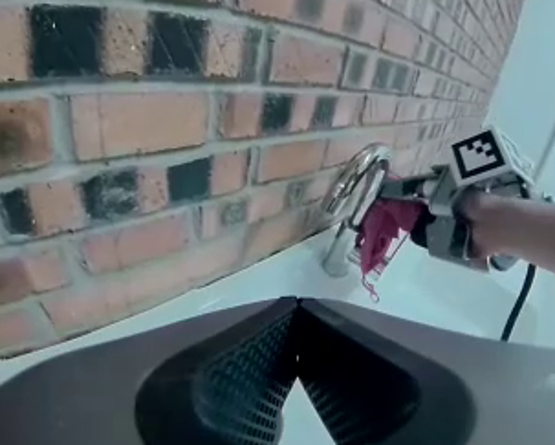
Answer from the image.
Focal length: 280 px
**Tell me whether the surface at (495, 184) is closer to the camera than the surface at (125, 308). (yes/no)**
yes

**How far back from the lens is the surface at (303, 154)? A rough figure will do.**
I'd estimate 34 centimeters.

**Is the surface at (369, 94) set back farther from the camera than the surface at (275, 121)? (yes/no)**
yes

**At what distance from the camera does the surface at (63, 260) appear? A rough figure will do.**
21 centimeters from the camera.

